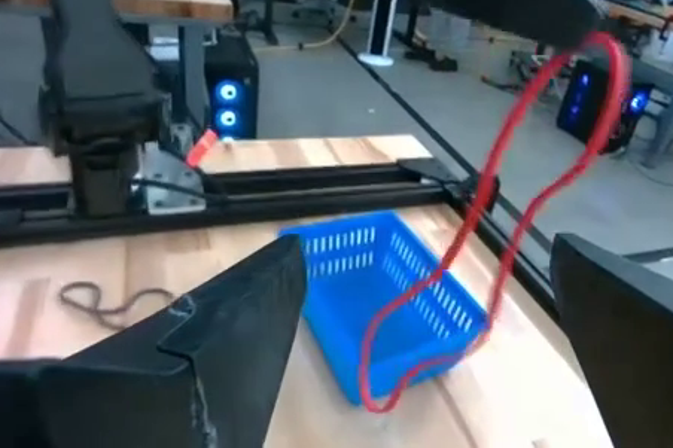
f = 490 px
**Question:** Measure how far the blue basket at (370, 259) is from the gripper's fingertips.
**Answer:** About 357 mm.

